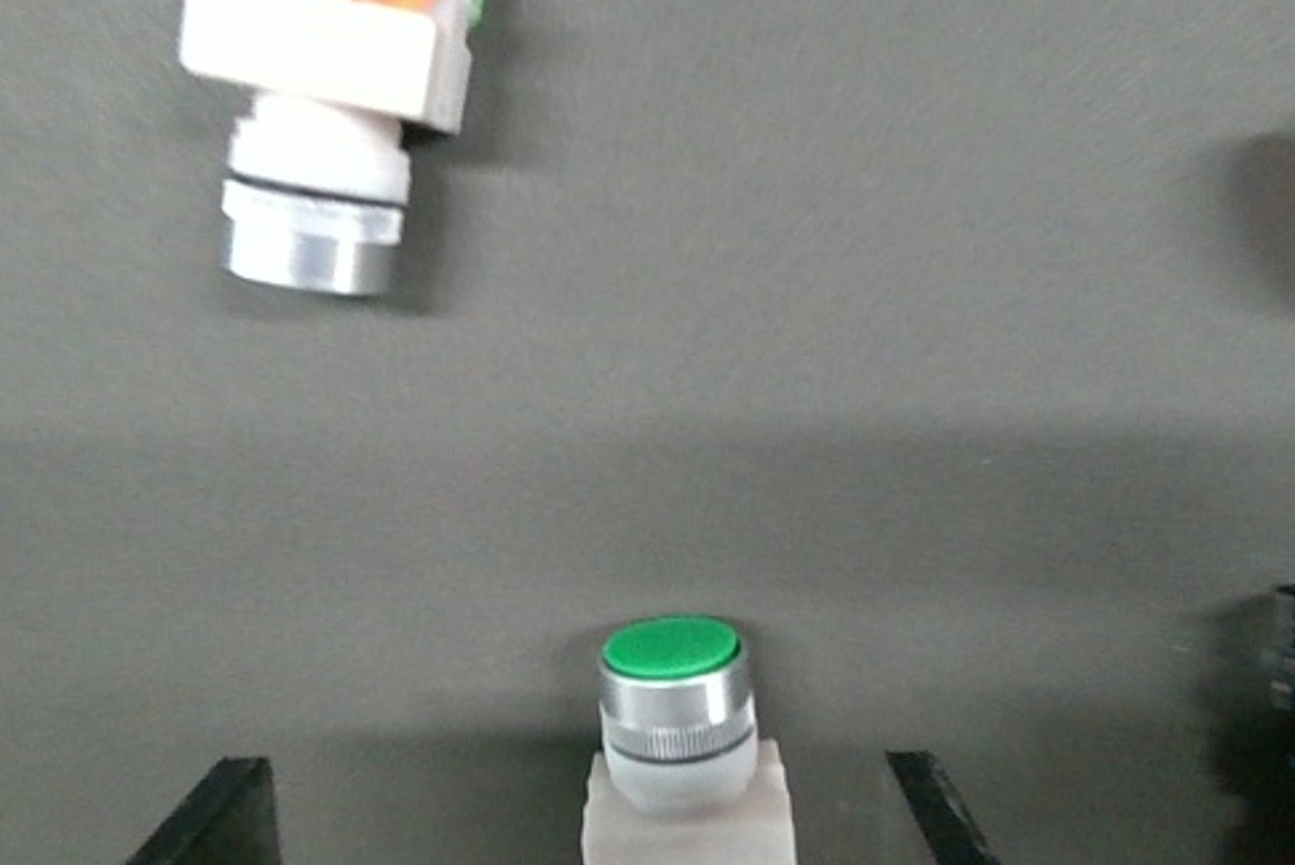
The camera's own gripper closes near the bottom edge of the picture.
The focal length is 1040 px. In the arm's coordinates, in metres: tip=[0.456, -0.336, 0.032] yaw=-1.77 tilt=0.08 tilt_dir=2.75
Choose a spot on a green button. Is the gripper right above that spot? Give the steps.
Green button: pixel (686, 807)
Going straight down, the gripper lands at: (597, 717)
Gap right in the image ≈ 0.017 m
Gap up in the image ≈ -0.004 m
Image right, in the arm's axes = (cos(yaw), sin(yaw)) = (cos(-1.77), sin(-1.77)) = (-0.198, -0.980)
Image up, in the arm's axes = (-sin(yaw), cos(yaw)) = (0.980, -0.198)
Move = gap right * image right + gap up * image up = 0.017 * (-0.198, -0.980) + (-0.004) * (0.980, -0.198) = (-0.007, -0.016) m
Goal = tip + move = (0.456, -0.336) + (-0.007, -0.016) = (0.449, -0.352) m
Length of the move = sqrt((-0.007)^2 + (-0.016)^2) = 0.017 m
Lined up (within 0.02 m)? 0.017 < 0.02, so yes
